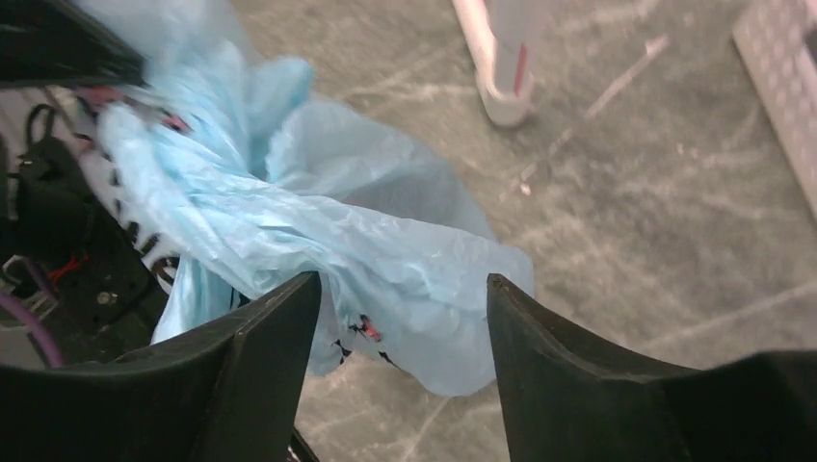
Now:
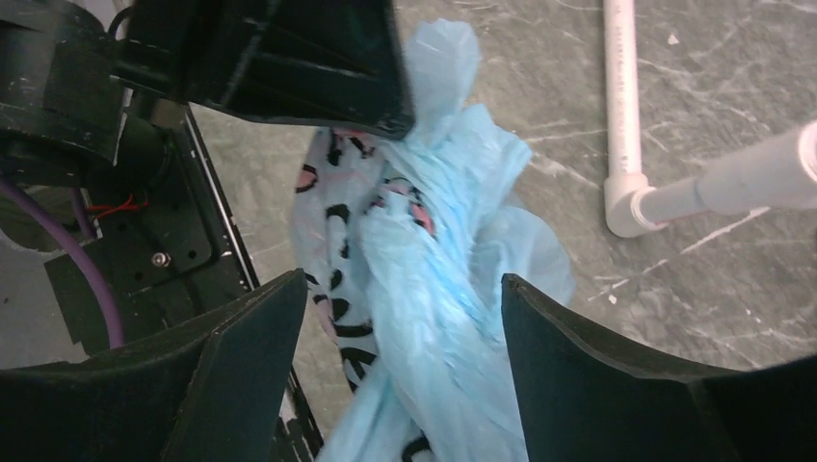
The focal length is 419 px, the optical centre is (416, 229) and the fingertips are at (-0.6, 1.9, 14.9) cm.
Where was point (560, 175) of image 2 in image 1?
[436, 96]
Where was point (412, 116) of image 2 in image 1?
[131, 56]
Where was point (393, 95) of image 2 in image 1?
[88, 39]
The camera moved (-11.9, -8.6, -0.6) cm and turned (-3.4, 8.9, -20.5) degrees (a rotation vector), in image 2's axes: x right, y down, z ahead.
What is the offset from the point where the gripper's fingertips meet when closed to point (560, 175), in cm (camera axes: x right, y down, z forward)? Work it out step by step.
Match in image 1: (436, 96)
Lens distortion: small
Corrected for the turn = (436, 96) rotated by (3.4, -8.9, 20.5) degrees = (423, 73)
Disparity in x = 423 - 560 = -137 px
Pixels from centre = 423 - 416 = 7 px
Depth = (focal length × move right - pixels from centre × move ahead) / disparity = (419 × (-11.9) - 7 × (-0.6)) / (-137) = (-4986.1 - (-4.2)) / (-137) = -4981.9 / (-137) = 36.4 cm
Right of the camera = (x - centre x) × depth / focal length = (560 - 416) × 36.4 / 419 = 12.5 cm
Down from the camera = (y - centre y) × depth / focal length = (175 - 229) × 36.4 / 419 = -4.7 cm
Offset = (right, down, depth) - fingertips = (12.5, -4.7, 36.4) - (-0.6, 1.9, 14.9) = (13.1, -6.6, 21.5) cm
If I closed now, would that point be between the fingertips? no
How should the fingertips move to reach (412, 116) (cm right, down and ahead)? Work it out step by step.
Match in image 1: (131, 56)
Lens distortion: small
Corrected for the turn = (131, 56) rotated by (3.4, -8.9, 20.5) degrees = (113, -113)
Disparity in x = 113 - 412 = -299 px
Pixels from centre = 113 - 416 = -303 px
Depth = (focal length × move right - pixels from centre × move ahead) / disparity = (419 × (-11.9) - (-303) × (-0.6)) / (-299) = (-4986.1 - 181.8) / (-299) = -5167.9 / (-299) = 17.3 cm
Right of the camera = (x - centre x) × depth / focal length = (412 - 416) × 17.3 / 419 = -0.2 cm
Down from the camera = (y - centre y) × depth / focal length = (116 - 229) × 17.3 / 419 = -4.7 cm
Offset = (right, down, depth) - fingertips = (-0.2, -4.7, 17.3) - (-0.6, 1.9, 14.9) = (0.4, -6.6, 2.4) cm
If I closed now, would that point be between the fingertips? no
